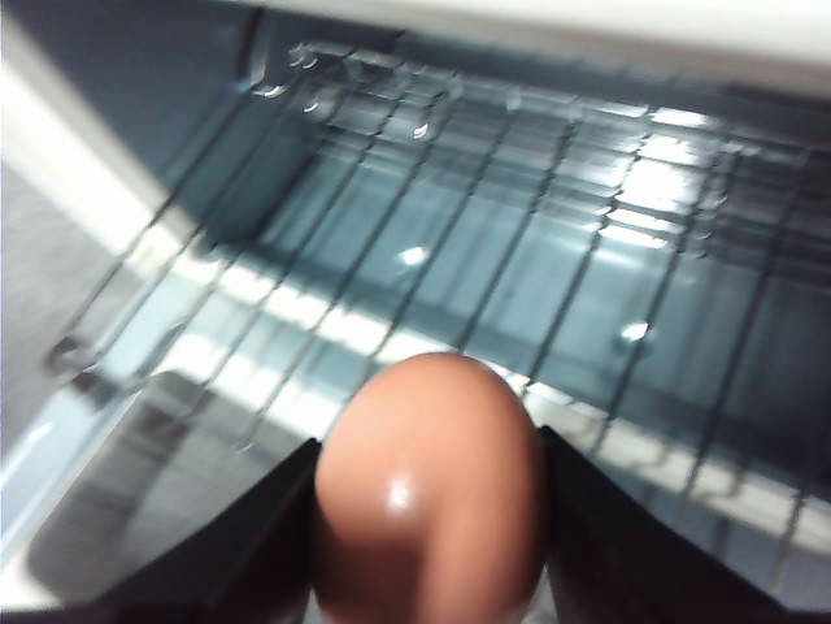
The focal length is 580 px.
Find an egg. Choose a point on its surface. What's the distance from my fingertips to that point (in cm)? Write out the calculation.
Where the fingertips would meet: pixel (430, 450), depth ~ 12.3 cm
Egg: pixel (431, 475), depth ~ 8.9 cm
Ahead = object depth - fingertip depth = 8.9 - 12.3 = -3.4 cm
Right of the fingertips ~ 0.0 cm
Down from the fingertips ~ -0.5 cm
Straight-line distance = sqrt(ahead**2 + right**2 + down**2) = sqrt((-3.4)**2 + 0.0**2 + (-0.5)**2) = 3.4 cm
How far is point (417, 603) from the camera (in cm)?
8.4
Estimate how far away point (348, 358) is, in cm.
23.8
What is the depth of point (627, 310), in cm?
22.6
